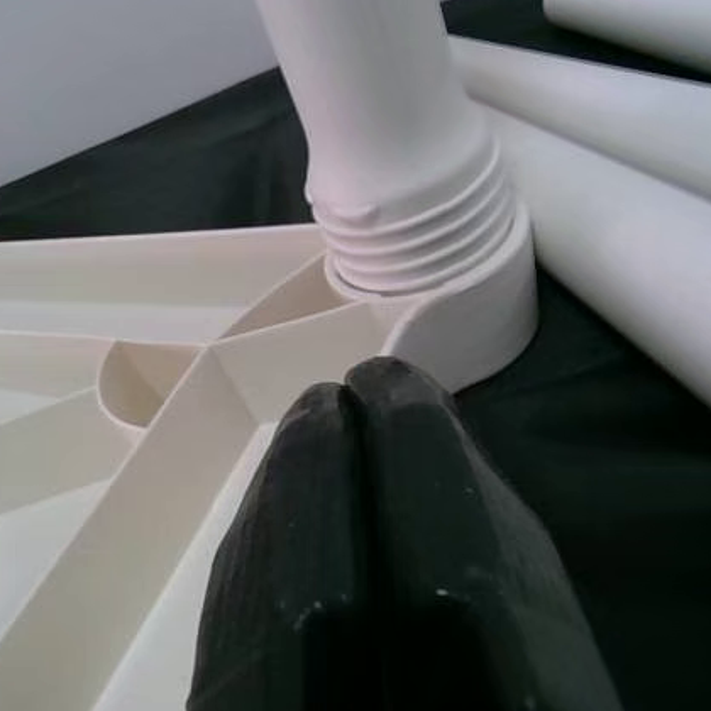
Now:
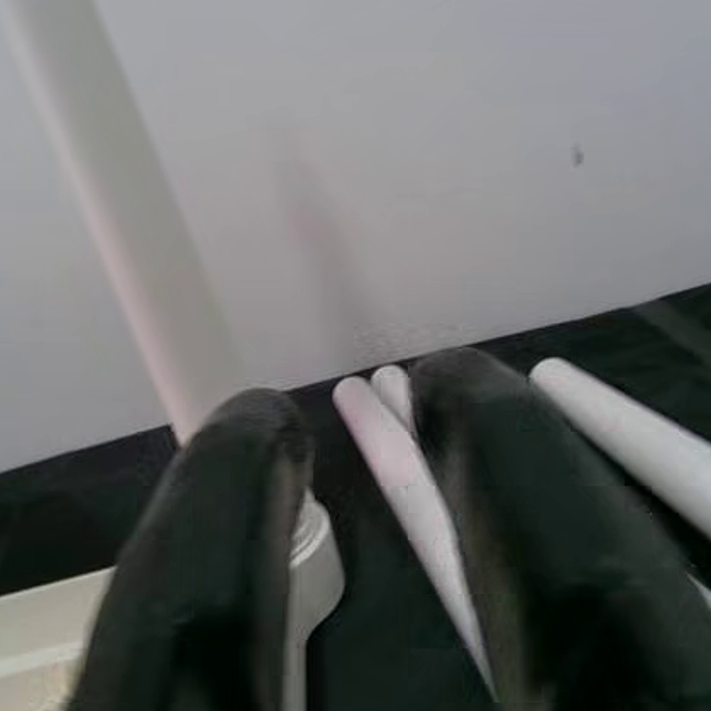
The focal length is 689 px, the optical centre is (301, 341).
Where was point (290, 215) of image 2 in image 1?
out of view
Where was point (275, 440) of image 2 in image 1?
on the gripper
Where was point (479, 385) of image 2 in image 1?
on the gripper
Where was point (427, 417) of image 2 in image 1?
on the gripper
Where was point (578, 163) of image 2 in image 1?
out of view
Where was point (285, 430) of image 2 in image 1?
on the gripper
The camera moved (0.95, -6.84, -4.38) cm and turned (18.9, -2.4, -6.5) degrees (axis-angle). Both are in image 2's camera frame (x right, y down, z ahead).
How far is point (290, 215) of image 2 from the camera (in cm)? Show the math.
Match in image 1: out of view, so can't triangulate
Depth by eye ≈ 47.0 cm
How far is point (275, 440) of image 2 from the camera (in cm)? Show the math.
Match in image 1: it moves with the camera, so can't triangulate
Depth by eye ≈ 7.6 cm
